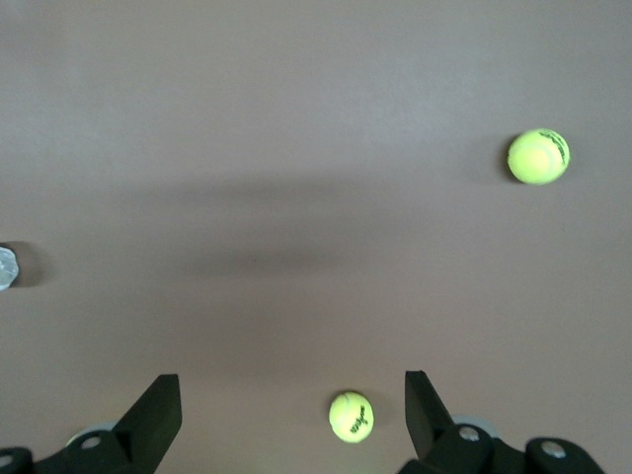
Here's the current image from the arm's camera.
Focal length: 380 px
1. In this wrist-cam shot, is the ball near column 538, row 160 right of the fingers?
Yep.
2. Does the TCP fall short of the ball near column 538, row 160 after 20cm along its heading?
Yep.
